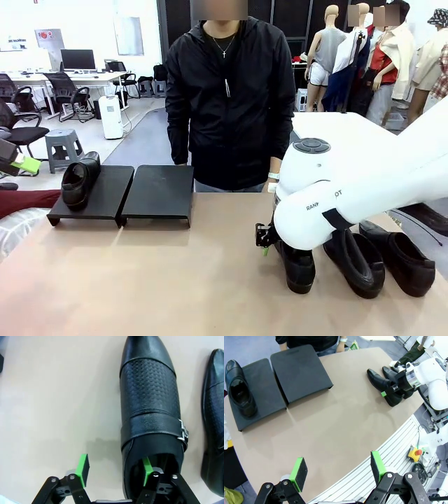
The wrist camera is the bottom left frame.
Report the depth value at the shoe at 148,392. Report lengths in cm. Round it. Roughly 13 centimeters
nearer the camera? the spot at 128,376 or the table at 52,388 The spot at 128,376
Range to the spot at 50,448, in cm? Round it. Roughly 21 centimeters
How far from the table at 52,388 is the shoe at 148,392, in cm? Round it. Roughly 16 centimeters
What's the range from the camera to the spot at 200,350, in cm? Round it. Roughly 17 centimeters
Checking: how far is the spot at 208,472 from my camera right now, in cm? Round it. Roughly 17 centimeters
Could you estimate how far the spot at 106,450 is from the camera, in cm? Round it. Roughly 21 centimeters
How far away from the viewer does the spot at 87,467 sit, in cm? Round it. Roughly 13 centimeters
